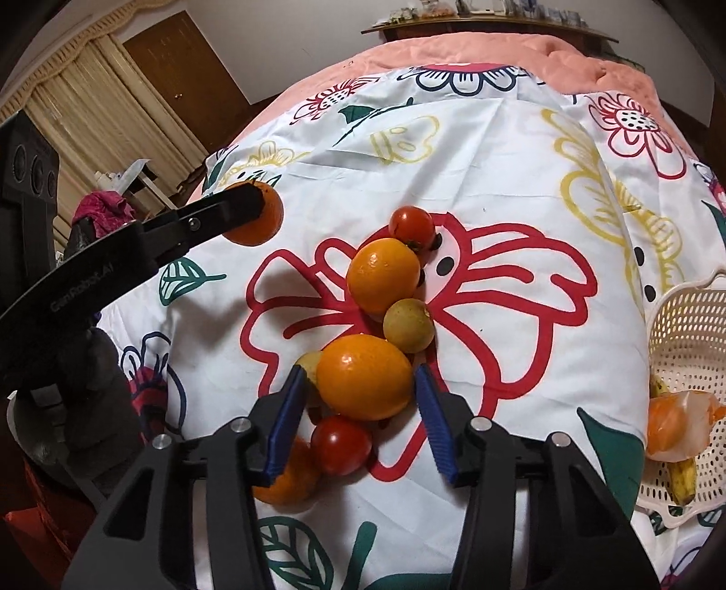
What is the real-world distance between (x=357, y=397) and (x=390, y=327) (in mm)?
37

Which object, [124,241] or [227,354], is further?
[227,354]

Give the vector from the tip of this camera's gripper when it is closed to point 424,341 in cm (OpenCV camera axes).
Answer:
(2.8, -1.7, -0.5)

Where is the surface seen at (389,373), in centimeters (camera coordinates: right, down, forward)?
(1.1, 2.9, 10.8)

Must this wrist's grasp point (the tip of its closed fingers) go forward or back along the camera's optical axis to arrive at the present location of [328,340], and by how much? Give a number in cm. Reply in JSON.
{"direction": "forward", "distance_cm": 2.6}

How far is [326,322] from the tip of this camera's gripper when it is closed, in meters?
0.044

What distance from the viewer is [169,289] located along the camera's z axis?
17.5cm

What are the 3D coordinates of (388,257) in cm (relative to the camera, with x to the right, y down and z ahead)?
(1.4, -2.2, 14.1)

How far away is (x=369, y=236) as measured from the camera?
0.570ft

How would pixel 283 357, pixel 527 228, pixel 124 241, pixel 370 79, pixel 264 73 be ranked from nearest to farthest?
pixel 124 241 → pixel 527 228 → pixel 283 357 → pixel 370 79 → pixel 264 73

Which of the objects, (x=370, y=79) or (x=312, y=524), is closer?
(x=312, y=524)

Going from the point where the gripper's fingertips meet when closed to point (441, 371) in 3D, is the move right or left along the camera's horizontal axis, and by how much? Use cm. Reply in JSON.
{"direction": "right", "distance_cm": 3.5}

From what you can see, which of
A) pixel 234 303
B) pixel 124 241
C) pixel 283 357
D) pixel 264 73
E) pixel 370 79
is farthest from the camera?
pixel 264 73

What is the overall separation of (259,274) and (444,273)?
0.121 meters

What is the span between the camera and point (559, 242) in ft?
0.373

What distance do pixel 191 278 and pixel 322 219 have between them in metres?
0.107

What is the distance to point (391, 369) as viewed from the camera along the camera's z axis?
0.357ft

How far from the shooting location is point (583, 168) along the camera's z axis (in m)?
0.127

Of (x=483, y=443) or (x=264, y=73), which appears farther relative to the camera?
(x=264, y=73)

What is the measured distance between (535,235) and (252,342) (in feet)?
0.565

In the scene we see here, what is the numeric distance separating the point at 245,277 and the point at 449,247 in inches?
5.42

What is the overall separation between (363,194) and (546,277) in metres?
0.136

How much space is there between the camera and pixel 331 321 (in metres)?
0.159

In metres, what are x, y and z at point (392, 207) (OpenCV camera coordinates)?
(0.021, -0.061, 0.178)

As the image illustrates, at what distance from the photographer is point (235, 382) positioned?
0.151 metres

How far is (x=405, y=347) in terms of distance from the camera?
12.4 cm

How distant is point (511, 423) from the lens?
8.7cm
